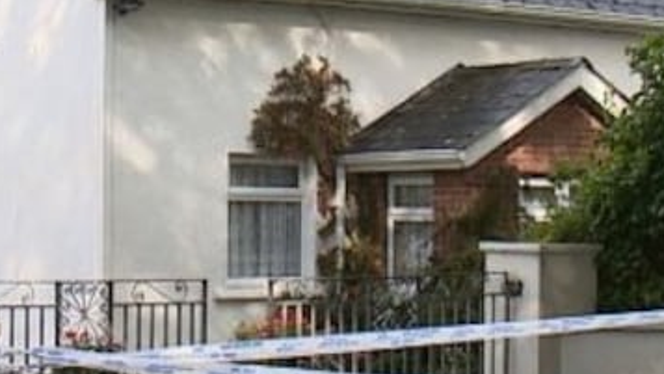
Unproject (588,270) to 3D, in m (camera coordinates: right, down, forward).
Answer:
(1.74, 0.57, 11.95)

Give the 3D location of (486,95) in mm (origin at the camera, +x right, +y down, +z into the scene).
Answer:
(1723, -1017, 19594)

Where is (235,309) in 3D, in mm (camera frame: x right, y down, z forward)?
(-1063, 1349, 19374)

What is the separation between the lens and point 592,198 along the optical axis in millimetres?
12670

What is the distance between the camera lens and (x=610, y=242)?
1240 cm

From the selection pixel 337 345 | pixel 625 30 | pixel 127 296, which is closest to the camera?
pixel 337 345

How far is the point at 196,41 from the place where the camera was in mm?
19012

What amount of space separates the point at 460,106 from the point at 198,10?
3.14 meters

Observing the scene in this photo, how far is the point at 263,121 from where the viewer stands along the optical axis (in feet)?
64.0

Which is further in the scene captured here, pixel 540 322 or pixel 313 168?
pixel 313 168

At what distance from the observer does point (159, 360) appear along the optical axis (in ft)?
28.7

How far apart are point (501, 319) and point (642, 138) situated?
1.95 metres

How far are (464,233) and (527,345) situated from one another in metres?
7.28

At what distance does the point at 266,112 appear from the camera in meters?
19.5

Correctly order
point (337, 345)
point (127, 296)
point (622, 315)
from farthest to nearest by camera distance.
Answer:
point (127, 296) → point (622, 315) → point (337, 345)

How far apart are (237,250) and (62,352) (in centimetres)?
1109

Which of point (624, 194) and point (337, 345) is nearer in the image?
point (337, 345)

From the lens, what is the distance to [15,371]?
30.8ft

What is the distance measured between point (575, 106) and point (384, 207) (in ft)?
7.94

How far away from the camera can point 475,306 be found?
12101 millimetres

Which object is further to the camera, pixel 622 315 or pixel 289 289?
pixel 289 289

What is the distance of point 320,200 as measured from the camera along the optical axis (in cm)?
1982

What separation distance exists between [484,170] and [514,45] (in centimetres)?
313
